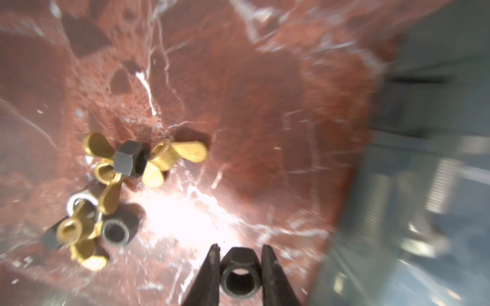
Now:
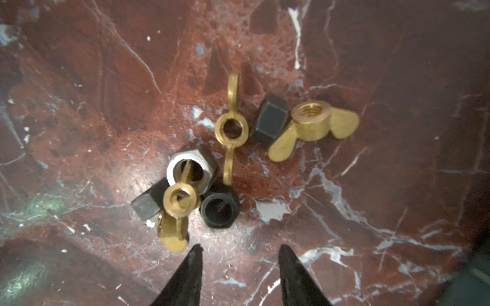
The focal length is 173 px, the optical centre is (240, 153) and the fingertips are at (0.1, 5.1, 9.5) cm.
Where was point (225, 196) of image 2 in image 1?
[114, 221]
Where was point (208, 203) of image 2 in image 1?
[105, 228]
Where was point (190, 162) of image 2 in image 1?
[83, 200]
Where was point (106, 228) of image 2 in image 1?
[42, 258]
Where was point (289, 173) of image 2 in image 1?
[172, 193]
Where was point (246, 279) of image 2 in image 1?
[162, 282]
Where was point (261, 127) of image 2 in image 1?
[117, 169]
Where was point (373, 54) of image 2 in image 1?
[208, 95]
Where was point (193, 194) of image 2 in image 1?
[78, 226]
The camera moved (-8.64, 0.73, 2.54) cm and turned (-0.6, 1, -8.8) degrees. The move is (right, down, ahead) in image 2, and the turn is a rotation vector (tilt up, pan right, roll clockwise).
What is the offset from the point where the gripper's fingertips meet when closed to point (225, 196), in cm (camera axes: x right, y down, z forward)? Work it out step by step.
In image 1: (114, 221)
Lens distortion: small
With the camera's turn undone = (114, 221) rotated by (0.6, -1, 8.8) degrees = (101, 199)
Disparity in x = 101 - 225 = -124 px
Pixels from centre = 101 - 240 = -139 px
Depth = (focal length * move right - pixels from centre * move ahead) / disparity = (173 * (-8.64) - (-139) * 2.54) / (-124) = (-1494.72 - (-353.06)) / (-124) = -1141.66 / (-124) = 9.2 cm
Right of the camera ~ -0.8 cm
Down from the camera ~ 2.1 cm
Offset = (right, down, depth) - fingertips = (-0.8, 2.1, 9.2) - (0.1, 5.1, 9.5) = (-0.9, -3.0, -0.3) cm
Between the fingers? no
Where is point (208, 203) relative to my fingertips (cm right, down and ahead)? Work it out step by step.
In image 1: (105, 228)
Lens distortion: small
With the camera's turn undone = (105, 228) rotated by (0.6, -1, 8.8) degrees = (91, 205)
Disparity in x = 91 - 208 = -117 px
Pixels from centre = 91 - 240 = -149 px
Depth = (focal length * move right - pixels from centre * move ahead) / disparity = (173 * (-8.64) - (-149) * 2.54) / (-117) = (-1494.72 - (-378.46)) / (-117) = -1116.26 / (-117) = 9.5 cm
Right of the camera = (x - centre x) * depth / focal length = (208 - 240) * 9.5 / 173 = -1.8 cm
Down from the camera = (y - centre y) * depth / focal length = (203 - 153) * 9.5 / 173 = 2.7 cm
Offset = (right, down, depth) - fingertips = (-1.8, 2.7, 9.5) - (0.1, 5.1, 9.5) = (-1.9, -2.4, 0.0) cm
Between the fingers? no
